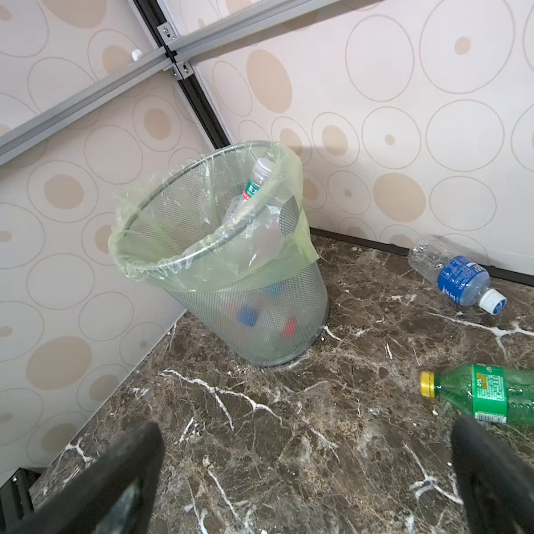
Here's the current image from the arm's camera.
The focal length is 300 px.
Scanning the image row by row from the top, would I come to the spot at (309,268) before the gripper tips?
Yes.
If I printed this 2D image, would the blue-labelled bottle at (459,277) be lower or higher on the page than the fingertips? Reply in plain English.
In the 2D image, the blue-labelled bottle at (459,277) appears higher than the fingertips.
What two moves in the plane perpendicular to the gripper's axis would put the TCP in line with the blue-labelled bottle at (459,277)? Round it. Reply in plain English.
To center the blue-labelled bottle at (459,277) on the tool axis, the gripper moves 24 centimetres right and 13 centimetres down.
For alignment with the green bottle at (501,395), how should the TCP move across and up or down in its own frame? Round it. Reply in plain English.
To center the green bottle at (501,395) on the tool axis, the gripper moves 22 centimetres right and 19 centimetres down.
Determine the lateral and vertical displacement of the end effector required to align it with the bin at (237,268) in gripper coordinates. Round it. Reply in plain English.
Aligning the claw with the bin at (237,268) in gripper coordinates takes 7 centimetres left and 7 centimetres down.
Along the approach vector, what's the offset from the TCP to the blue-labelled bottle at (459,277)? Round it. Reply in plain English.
Along where the gripper points, the separation between its tips and the blue-labelled bottle at (459,277) is 33 centimetres.
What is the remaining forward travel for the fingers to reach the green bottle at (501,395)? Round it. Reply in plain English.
The green bottle at (501,395) lies ahead of the gripper tips, along the gripper axis, by 18 centimetres.
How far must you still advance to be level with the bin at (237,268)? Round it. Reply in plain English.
To be level with the bin at (237,268), the gripper must still advance 24 centimetres.
